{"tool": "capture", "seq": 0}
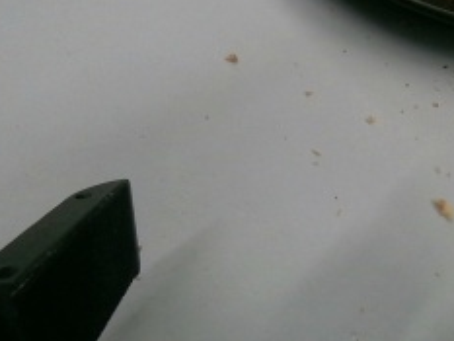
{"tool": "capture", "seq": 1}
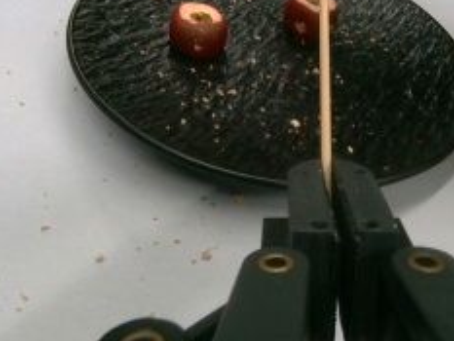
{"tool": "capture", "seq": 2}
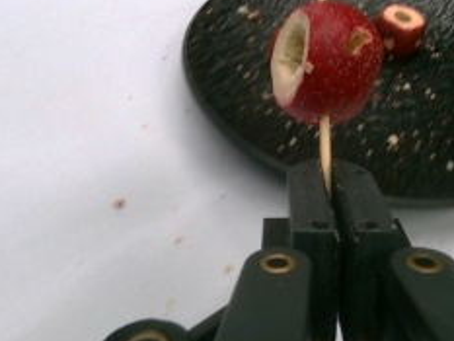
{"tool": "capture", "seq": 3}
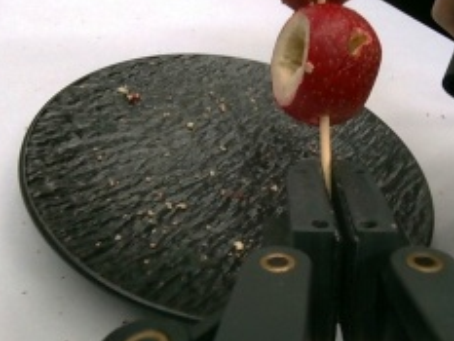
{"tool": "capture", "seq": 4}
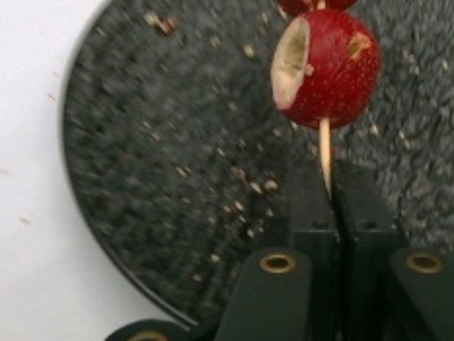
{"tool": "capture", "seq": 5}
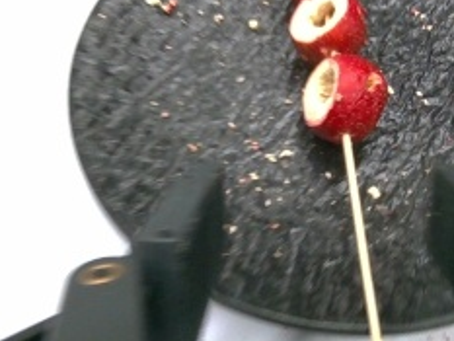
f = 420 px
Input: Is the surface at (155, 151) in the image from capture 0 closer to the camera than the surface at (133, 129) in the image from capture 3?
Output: Yes
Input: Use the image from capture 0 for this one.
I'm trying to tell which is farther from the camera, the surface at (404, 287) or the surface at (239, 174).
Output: The surface at (239, 174)
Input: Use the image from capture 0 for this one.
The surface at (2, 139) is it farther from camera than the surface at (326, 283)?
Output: Yes
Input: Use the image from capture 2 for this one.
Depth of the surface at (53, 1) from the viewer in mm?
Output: Roughly 297 millimeters
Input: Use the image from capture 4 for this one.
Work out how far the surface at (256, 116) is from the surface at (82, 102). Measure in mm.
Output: Roughly 67 millimeters
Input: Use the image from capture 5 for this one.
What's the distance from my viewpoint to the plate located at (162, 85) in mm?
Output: Roughly 171 millimeters
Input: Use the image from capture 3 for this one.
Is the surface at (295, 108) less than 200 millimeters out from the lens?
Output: Yes
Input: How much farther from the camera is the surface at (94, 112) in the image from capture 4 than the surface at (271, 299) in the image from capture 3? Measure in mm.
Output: 105 millimeters
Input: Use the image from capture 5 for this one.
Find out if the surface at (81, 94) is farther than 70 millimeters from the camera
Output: Yes
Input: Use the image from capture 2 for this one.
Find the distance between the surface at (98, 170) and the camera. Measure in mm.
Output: Roughly 201 millimeters
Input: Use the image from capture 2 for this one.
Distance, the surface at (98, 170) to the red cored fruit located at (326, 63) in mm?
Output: Roughly 143 millimeters
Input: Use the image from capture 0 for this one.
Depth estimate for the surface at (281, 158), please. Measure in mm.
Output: Roughly 136 millimeters
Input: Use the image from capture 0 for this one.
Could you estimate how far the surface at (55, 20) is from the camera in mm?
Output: Roughly 175 millimeters
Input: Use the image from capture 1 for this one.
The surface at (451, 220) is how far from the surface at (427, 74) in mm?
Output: Roughly 89 millimeters
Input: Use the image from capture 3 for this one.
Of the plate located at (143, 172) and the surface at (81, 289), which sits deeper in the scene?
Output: The plate located at (143, 172)
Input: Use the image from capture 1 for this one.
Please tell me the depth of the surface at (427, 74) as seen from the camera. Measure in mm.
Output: Roughly 223 millimeters
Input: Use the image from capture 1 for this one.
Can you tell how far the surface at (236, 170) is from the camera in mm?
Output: Roughly 156 millimeters
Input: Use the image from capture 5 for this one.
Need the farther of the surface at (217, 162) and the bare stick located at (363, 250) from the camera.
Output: The surface at (217, 162)
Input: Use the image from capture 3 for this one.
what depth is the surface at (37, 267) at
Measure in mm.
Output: Roughly 183 millimeters
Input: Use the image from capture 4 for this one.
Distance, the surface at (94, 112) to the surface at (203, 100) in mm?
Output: Roughly 43 millimeters
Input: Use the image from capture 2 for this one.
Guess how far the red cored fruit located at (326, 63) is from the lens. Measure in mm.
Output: Roughly 83 millimeters
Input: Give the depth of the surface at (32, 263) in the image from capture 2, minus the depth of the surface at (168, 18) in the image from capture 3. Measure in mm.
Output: -219 millimeters
